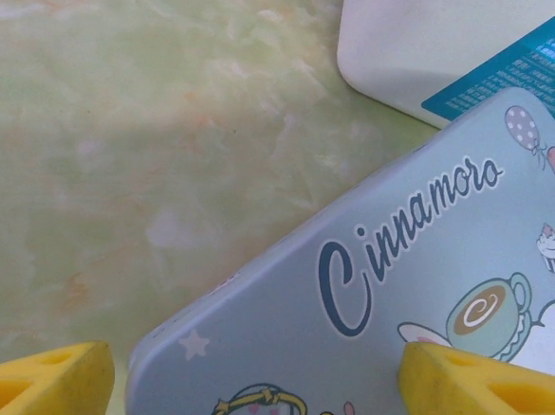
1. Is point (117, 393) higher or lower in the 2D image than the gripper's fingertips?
lower
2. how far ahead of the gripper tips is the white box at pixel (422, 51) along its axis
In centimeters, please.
12 cm
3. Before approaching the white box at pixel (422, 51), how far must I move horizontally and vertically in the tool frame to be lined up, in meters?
right 0.08 m, then up 0.06 m
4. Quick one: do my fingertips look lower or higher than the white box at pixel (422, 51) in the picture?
lower
